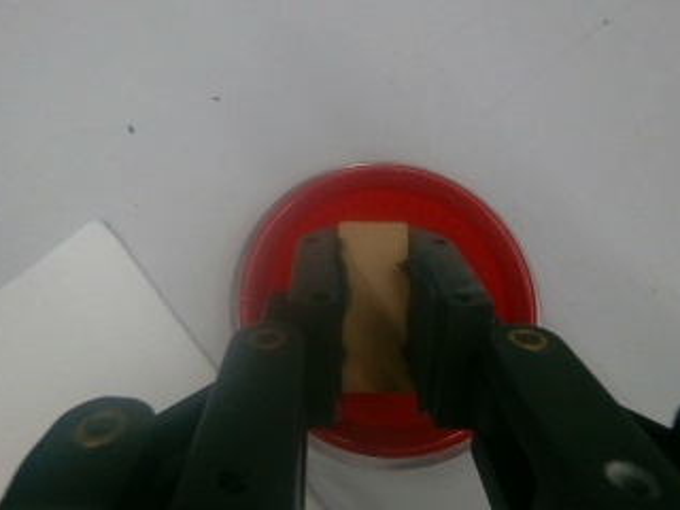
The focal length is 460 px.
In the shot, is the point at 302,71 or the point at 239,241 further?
the point at 302,71

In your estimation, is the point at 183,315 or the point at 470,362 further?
the point at 183,315

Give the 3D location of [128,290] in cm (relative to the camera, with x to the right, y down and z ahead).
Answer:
(-6.0, 1.0, 12.9)

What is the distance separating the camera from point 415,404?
0.100 m

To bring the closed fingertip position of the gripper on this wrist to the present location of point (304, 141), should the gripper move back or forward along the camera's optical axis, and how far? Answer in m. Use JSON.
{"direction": "forward", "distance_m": 0.035}

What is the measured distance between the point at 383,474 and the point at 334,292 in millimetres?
64

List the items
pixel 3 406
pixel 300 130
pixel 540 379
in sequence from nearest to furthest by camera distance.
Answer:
pixel 540 379 < pixel 3 406 < pixel 300 130

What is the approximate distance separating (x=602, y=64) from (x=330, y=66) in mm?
96

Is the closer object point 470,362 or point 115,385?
point 470,362

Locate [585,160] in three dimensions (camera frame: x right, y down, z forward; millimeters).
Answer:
(80, -31, 151)

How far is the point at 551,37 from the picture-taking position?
16.7 cm

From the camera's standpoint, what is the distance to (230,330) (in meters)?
0.127

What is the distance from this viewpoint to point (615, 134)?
155 mm

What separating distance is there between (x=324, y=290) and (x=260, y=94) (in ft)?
0.317

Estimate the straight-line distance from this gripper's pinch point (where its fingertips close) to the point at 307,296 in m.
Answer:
0.036

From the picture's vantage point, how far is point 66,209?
0.447 feet

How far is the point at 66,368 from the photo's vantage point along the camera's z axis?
0.399 feet

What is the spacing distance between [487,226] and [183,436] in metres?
0.093

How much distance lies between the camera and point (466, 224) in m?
0.126

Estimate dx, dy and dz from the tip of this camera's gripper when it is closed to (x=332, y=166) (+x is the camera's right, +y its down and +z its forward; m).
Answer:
(-0.009, -0.034, 0.033)

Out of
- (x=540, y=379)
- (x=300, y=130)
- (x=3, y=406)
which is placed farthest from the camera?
(x=300, y=130)

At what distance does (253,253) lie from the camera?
12.0cm

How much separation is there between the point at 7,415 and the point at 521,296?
13.7cm

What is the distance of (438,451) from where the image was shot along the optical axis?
0.107 metres

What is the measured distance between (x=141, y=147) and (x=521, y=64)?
0.432ft

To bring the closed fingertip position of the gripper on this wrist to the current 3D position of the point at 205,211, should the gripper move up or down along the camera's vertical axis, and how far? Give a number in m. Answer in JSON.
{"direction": "up", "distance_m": 0.020}

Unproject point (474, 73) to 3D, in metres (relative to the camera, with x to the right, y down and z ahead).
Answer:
(0.047, -0.063, 0.160)
